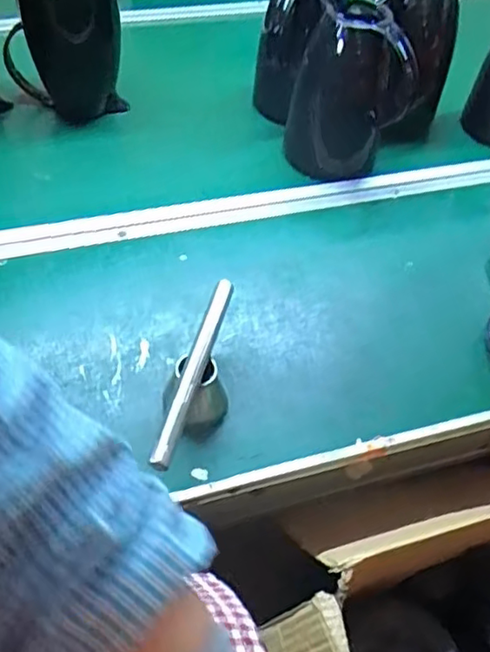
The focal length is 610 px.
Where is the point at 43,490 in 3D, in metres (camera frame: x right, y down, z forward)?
(-0.086, 0.071, 0.261)

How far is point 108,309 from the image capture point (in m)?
0.657

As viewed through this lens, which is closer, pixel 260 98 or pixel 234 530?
pixel 234 530

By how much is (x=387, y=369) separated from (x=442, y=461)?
0.183m

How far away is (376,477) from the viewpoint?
711 mm

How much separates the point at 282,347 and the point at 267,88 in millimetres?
456

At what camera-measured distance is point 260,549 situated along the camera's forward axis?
27.14 inches

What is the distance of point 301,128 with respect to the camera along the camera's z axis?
87.2 centimetres

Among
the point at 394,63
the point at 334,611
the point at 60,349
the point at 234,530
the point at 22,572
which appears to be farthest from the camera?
the point at 394,63

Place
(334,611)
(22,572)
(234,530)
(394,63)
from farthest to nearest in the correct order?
(394,63) → (234,530) → (334,611) → (22,572)

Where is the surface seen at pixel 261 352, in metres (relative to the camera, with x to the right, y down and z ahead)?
(0.016, 0.027, 0.640)

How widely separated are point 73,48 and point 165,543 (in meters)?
0.765

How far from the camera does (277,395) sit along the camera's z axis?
23.92 inches

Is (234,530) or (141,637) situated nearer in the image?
(141,637)

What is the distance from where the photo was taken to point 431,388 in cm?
62.1

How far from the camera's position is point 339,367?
0.634 m

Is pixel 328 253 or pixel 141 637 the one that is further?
pixel 328 253

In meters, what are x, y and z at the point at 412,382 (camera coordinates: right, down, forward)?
(0.168, 0.057, 0.623)

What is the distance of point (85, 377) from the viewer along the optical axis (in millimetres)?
596

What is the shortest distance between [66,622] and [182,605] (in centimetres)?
4.9

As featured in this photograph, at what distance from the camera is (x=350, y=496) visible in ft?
2.343

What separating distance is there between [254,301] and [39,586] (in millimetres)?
462

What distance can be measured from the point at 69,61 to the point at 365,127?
416 mm
